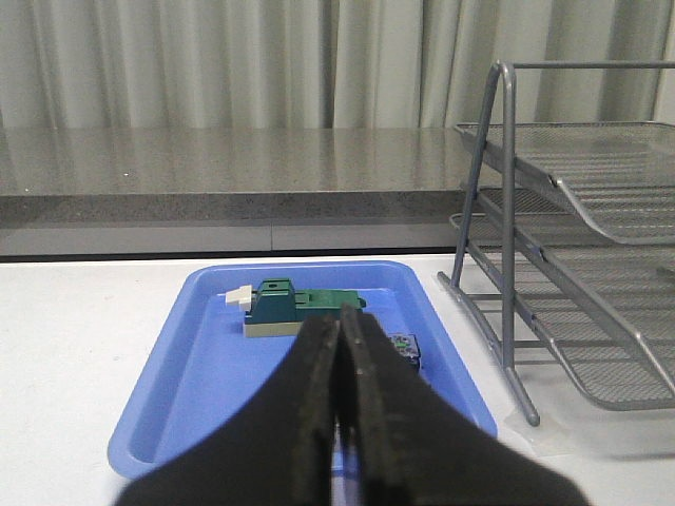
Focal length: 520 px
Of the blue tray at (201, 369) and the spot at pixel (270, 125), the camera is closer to the blue tray at (201, 369).
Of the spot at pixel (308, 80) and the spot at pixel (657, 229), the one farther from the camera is the spot at pixel (308, 80).
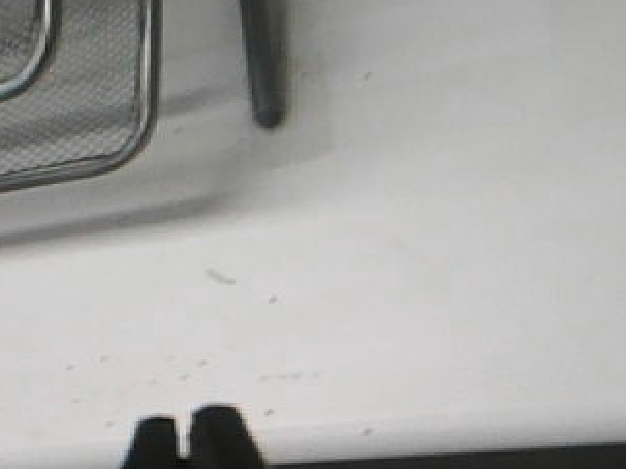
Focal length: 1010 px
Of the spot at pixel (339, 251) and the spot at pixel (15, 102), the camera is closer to the spot at pixel (339, 251).
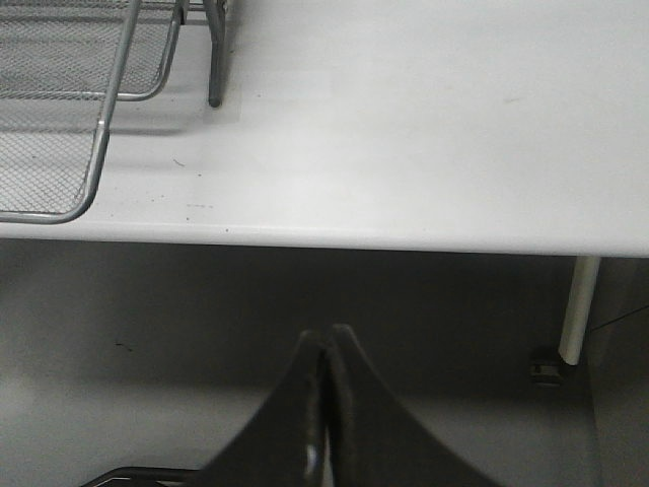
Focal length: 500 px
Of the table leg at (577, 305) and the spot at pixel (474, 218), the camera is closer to the spot at pixel (474, 218).
